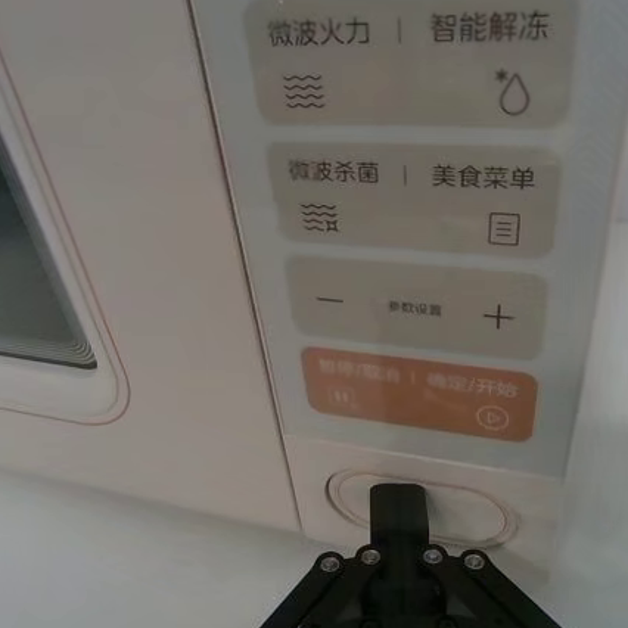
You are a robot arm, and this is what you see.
How far into the scene is the orange key at (419, 395), counting from the camera?

Approx. 145 millimeters

Tell me how far it is between the button at (466, 513) and the orange key at (419, 395).

Approx. 48 millimeters

Give me a length estimate for the orange key at (419, 395).

Approx. 58 millimeters

